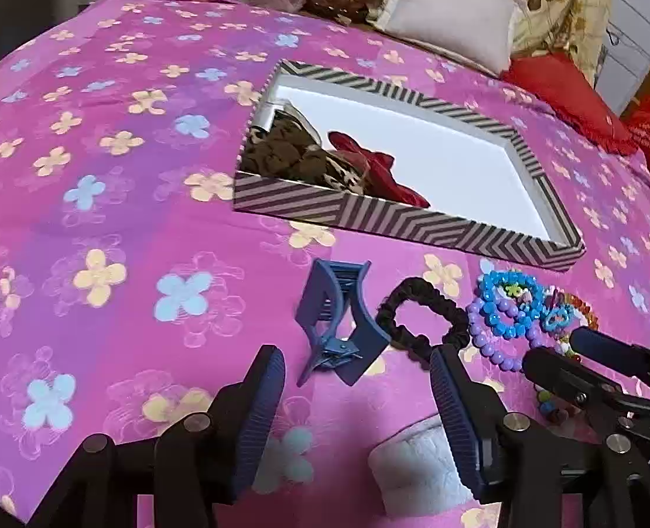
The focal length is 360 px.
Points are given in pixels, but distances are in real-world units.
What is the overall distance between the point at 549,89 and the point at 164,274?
0.946 meters

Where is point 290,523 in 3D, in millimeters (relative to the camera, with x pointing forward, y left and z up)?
(148, 21, -131)

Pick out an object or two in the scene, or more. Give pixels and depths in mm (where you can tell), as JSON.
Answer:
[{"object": "black scrunchie", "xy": [420, 319], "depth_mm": 243}, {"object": "red bow", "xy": [380, 166]}, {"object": "striped box", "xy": [404, 224], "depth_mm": 269}, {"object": "pink flowered bedspread", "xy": [65, 229], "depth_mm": 219}]

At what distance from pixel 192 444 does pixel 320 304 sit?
0.403 feet

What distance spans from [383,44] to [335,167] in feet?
1.680

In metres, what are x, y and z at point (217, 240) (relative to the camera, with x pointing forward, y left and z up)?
(0.246, 0.076, 0.016)

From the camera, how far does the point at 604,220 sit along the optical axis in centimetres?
42.1

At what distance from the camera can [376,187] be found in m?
0.277

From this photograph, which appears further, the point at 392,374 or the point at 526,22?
the point at 526,22

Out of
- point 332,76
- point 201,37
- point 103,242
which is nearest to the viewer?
point 103,242

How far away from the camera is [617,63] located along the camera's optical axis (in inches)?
34.52

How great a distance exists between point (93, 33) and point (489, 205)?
67.2cm

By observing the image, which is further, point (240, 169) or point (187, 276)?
point (240, 169)

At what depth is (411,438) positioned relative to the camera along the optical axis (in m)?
0.147

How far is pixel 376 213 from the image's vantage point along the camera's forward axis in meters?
0.261

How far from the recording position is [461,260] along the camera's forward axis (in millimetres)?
289

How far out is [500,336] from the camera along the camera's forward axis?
24.9cm

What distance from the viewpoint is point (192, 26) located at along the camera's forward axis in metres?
0.505
